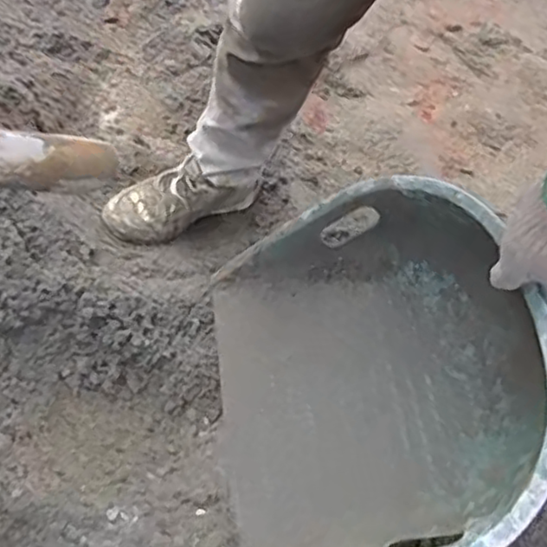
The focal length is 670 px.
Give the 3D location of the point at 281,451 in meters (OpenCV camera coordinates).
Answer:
(0.010, 0.207, 0.821)

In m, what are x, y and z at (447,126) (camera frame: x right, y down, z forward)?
(0.324, -0.276, 1.227)

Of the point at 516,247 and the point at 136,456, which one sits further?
the point at 136,456

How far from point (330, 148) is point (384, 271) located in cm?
38.2

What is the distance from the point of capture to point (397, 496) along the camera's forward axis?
762 millimetres

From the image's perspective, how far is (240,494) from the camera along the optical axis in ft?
2.646

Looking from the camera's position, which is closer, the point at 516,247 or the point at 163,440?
the point at 516,247

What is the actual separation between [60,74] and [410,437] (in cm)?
83.4

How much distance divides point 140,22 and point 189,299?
0.642 metres

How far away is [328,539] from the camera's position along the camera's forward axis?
757mm

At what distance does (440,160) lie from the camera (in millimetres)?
1186

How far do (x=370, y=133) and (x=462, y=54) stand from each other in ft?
1.019

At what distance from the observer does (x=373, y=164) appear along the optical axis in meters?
1.158

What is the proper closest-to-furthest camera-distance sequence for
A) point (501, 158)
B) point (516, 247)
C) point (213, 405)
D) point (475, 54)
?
point (516, 247), point (213, 405), point (501, 158), point (475, 54)

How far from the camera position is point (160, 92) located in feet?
3.944

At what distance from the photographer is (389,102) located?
125.9 centimetres

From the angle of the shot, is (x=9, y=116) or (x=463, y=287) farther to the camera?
(x=9, y=116)

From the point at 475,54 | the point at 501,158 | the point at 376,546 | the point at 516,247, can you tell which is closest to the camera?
the point at 516,247

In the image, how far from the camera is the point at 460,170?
1.178 meters

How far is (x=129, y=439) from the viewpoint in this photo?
85.1cm

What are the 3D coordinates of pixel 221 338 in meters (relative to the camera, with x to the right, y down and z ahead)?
(-0.068, 0.082, 0.894)

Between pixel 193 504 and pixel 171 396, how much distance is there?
0.152 meters

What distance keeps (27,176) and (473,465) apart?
0.576 m
